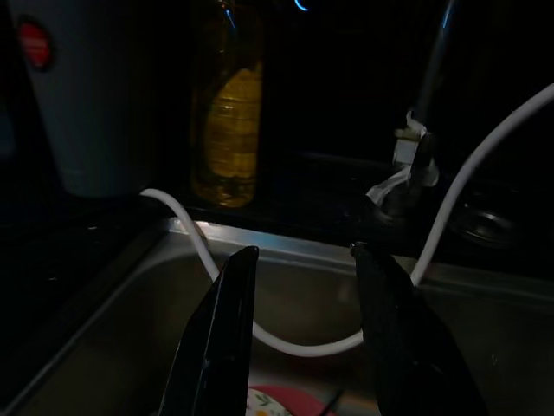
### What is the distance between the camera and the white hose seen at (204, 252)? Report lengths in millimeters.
It's 362 millimeters away.

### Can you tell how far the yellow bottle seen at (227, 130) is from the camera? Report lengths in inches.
About 15.2 inches from the camera.

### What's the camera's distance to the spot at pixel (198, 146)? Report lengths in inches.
The spot at pixel (198, 146) sits about 15.9 inches away.

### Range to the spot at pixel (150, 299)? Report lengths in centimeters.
34.5 centimeters.

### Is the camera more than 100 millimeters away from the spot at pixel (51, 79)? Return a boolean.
true

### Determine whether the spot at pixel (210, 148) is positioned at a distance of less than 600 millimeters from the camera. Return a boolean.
true

